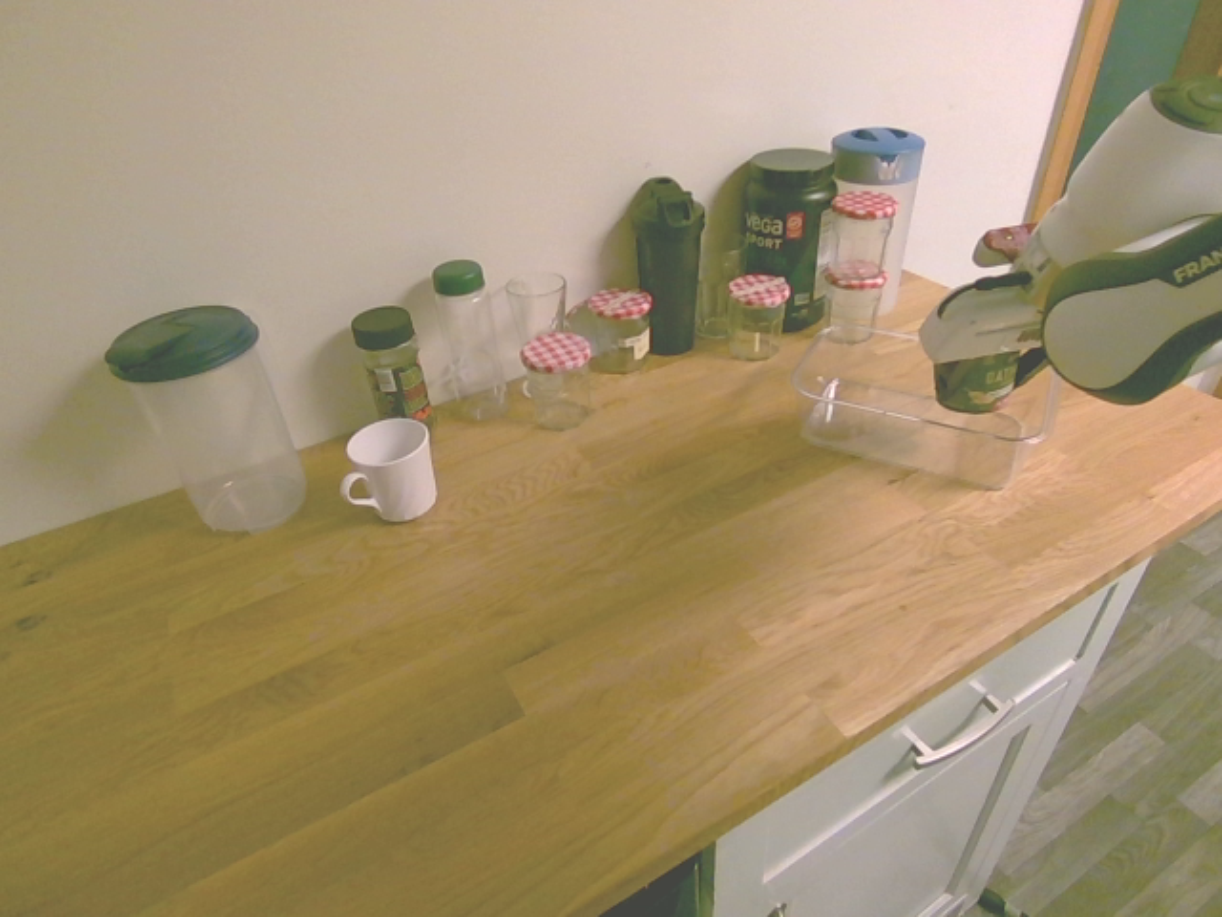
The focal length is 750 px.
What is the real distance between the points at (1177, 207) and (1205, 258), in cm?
12.1
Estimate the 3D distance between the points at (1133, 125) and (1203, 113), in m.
0.037
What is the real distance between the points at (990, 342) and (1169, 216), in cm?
17.4
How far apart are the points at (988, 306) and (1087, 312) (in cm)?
15.4
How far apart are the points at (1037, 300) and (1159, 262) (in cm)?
18.7
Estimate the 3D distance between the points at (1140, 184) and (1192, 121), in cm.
4.3
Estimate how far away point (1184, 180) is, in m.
0.474
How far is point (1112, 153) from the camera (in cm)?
49.9
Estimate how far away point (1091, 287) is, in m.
0.460
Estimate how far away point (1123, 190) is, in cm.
49.9
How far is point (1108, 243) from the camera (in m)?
0.532
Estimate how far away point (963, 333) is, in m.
0.634
